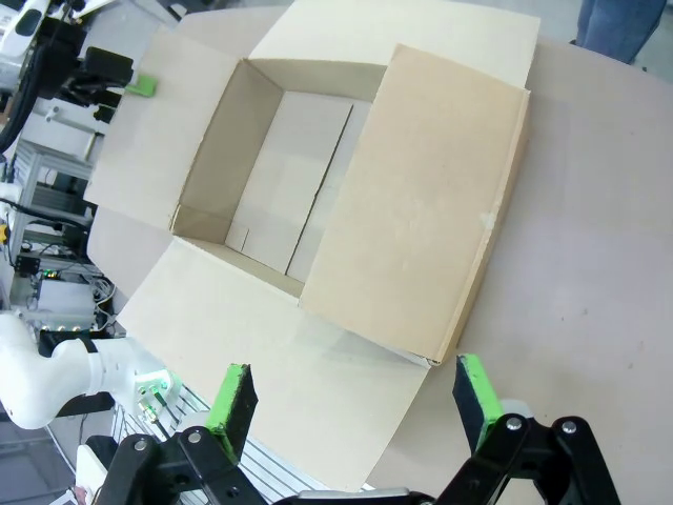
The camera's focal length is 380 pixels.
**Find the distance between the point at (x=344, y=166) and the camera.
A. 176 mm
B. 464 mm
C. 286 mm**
B

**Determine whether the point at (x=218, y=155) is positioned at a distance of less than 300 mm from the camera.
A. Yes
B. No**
B

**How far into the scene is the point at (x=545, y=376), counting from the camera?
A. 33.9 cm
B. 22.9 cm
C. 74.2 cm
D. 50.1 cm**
A

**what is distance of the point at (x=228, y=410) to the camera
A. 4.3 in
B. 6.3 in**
A

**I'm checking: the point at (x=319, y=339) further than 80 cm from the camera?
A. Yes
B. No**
B

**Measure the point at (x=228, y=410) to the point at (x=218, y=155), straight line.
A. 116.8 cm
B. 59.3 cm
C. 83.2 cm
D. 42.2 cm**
D

